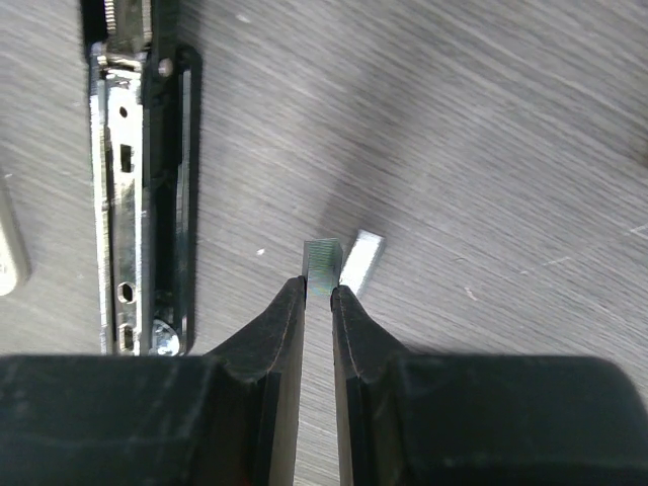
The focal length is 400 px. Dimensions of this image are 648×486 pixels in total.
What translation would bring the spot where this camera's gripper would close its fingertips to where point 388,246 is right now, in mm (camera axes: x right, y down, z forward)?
(30, -16, 22)

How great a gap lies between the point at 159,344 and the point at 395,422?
174 millimetres

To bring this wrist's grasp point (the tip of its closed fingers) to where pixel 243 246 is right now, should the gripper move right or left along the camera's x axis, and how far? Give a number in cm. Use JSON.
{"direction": "left", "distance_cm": 3.4}

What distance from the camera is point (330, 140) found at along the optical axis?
0.15 m

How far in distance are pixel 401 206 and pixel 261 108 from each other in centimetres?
6.7

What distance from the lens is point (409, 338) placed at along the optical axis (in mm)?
192

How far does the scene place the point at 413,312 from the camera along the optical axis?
0.18 metres

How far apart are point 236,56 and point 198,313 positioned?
0.12 metres

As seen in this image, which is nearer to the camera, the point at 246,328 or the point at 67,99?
the point at 246,328

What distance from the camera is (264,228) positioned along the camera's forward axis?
0.17 meters

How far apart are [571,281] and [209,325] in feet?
0.56

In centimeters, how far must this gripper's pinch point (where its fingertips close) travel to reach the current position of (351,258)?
3.1

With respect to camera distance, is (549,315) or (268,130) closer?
(268,130)

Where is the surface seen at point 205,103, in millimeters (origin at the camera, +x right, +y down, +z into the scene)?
(-46, -53, 150)

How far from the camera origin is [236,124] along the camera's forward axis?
6.00 inches

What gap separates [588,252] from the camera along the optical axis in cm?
16.5

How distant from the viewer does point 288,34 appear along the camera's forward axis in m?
0.14

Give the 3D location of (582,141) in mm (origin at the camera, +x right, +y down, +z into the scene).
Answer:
(96, -38, 146)

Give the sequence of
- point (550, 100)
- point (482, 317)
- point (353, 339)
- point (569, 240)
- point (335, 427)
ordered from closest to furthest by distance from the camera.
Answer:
point (353, 339) → point (550, 100) → point (569, 240) → point (482, 317) → point (335, 427)

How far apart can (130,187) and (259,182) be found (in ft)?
0.16

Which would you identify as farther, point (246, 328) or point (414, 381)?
point (246, 328)

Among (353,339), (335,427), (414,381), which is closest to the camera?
(414,381)

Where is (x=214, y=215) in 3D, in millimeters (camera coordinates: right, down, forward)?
(-48, -12, 170)

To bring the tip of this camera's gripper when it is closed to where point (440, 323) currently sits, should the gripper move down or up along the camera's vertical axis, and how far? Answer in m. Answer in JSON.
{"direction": "down", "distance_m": 0.020}

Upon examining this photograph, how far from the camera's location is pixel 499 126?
0.478 feet

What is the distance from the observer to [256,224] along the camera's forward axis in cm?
17.1

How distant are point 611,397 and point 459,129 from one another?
0.13m
